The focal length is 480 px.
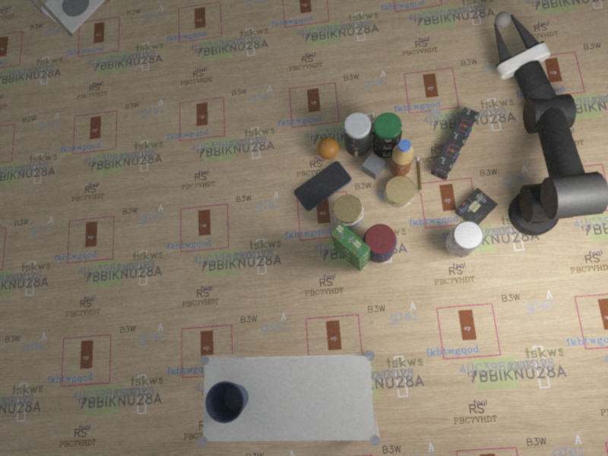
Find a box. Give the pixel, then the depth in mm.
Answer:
(476, 207), 1282 mm

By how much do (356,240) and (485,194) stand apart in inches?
15.89

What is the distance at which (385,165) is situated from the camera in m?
1.37

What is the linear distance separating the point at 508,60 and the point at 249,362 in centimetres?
104.0

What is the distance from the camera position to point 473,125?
4.362 feet

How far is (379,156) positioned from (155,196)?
665mm

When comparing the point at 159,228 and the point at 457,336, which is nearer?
the point at 457,336

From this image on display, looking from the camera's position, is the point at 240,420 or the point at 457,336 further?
the point at 457,336

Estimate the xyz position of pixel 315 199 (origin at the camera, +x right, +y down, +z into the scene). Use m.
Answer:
(0.031, -0.080, 1.362)

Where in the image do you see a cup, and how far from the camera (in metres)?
[226, 401], 0.951 metres

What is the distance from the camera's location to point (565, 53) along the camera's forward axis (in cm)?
138.6

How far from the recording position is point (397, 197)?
130.8 cm

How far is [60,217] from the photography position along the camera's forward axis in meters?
1.45

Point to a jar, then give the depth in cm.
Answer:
(348,212), 125.3 cm

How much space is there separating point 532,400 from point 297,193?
797 mm

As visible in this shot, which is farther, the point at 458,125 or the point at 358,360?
the point at 458,125

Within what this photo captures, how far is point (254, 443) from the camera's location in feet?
4.05

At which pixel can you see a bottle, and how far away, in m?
(402, 158), 1.233 m

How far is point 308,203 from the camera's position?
1362mm

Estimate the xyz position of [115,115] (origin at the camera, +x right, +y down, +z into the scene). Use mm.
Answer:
(-591, -353, 1516)

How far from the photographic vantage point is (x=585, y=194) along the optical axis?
0.99 meters
